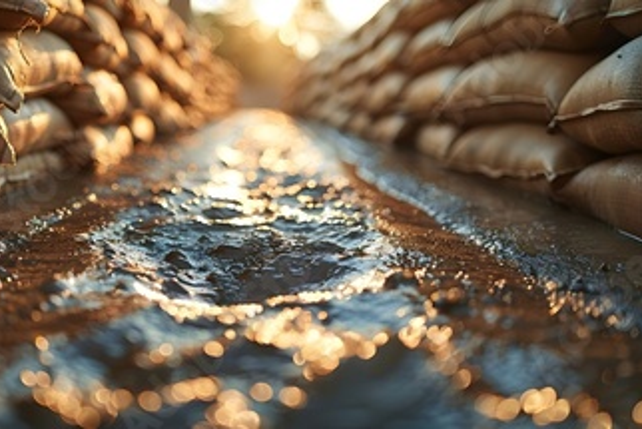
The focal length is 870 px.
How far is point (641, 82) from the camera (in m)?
1.51
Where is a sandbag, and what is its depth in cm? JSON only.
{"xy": [517, 152], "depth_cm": 207.8}
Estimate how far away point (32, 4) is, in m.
1.68
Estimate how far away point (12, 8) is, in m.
1.65
